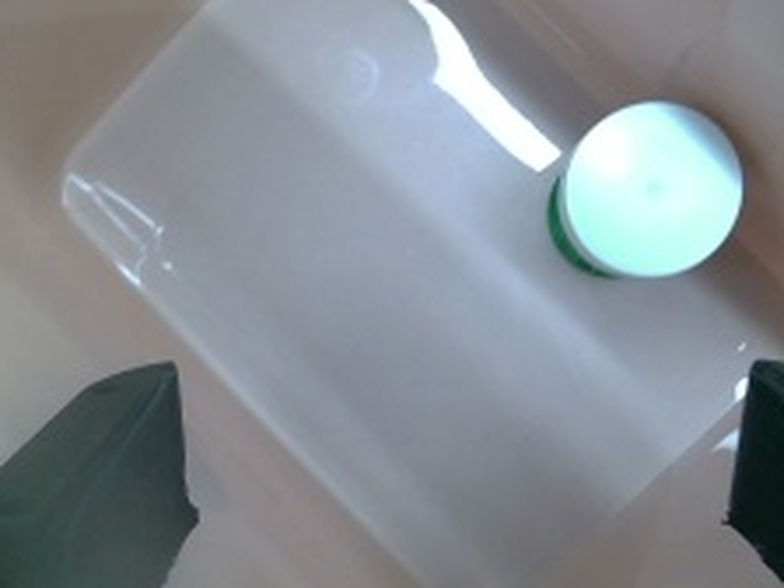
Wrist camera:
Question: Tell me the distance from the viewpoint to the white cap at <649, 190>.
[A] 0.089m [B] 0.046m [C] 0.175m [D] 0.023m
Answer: [C] 0.175m

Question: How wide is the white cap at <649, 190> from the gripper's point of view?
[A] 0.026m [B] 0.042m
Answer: [B] 0.042m

